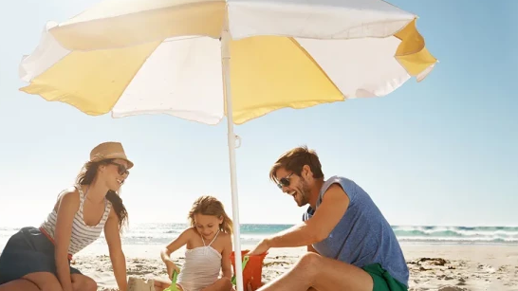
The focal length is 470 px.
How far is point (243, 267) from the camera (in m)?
3.29
